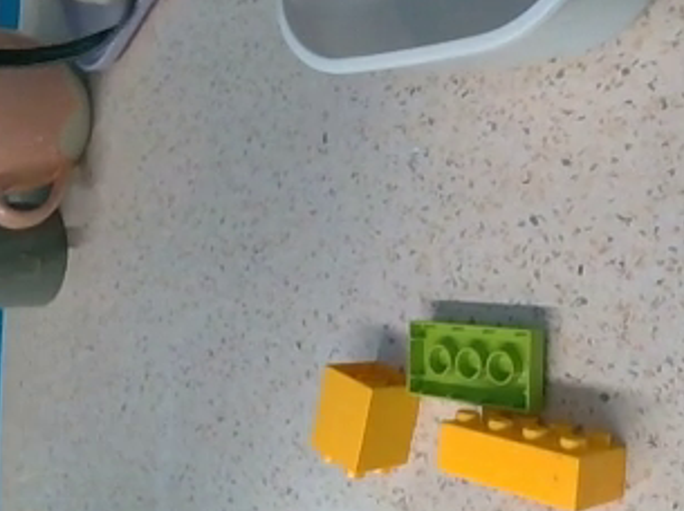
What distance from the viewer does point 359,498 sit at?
1.354ft

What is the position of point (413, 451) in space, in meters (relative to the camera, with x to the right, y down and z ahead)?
(0.032, 0.087, 0.388)

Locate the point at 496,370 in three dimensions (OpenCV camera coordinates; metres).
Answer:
(0.061, 0.046, 0.344)

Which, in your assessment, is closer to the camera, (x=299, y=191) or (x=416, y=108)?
(x=416, y=108)

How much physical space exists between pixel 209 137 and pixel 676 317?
30.7cm

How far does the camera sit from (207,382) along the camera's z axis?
51.1 centimetres

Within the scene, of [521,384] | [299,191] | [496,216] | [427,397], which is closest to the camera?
[521,384]

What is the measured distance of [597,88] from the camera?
1.064 ft

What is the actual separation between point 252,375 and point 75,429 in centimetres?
21.3

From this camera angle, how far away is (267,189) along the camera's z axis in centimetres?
47.4

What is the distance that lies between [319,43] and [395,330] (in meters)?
0.131

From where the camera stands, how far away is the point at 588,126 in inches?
12.85

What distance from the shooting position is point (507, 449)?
12.23 inches

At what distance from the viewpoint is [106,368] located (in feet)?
1.971

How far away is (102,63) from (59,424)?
0.847 feet

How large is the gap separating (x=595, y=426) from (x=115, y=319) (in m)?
0.366

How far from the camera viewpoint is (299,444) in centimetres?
44.6

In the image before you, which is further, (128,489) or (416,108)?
(128,489)

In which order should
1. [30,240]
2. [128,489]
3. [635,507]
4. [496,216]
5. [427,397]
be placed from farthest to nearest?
[30,240], [128,489], [427,397], [496,216], [635,507]

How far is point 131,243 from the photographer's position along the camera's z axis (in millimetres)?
582

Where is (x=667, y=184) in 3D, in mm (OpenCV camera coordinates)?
(115, -25, 301)

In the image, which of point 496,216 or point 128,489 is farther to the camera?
point 128,489

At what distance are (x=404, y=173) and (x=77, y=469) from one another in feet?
1.184
